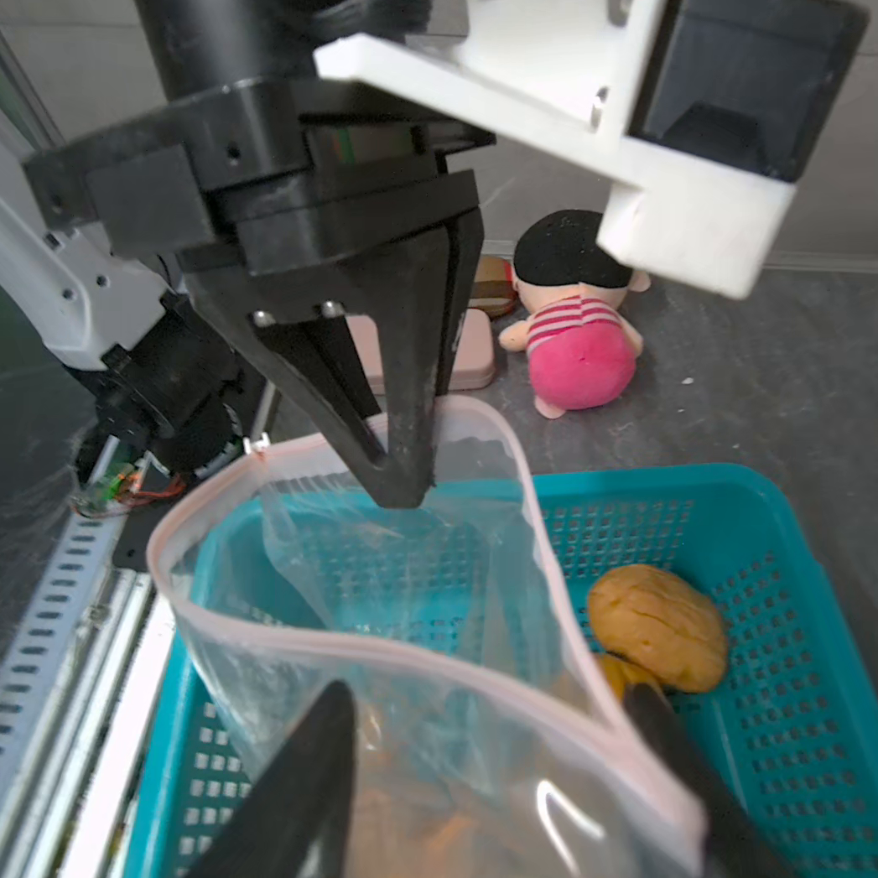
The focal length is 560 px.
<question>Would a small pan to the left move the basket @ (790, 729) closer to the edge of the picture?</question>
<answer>Yes.</answer>
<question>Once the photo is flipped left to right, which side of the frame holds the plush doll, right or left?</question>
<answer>Left.</answer>
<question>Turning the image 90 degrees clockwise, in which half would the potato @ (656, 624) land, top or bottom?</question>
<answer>Bottom.</answer>
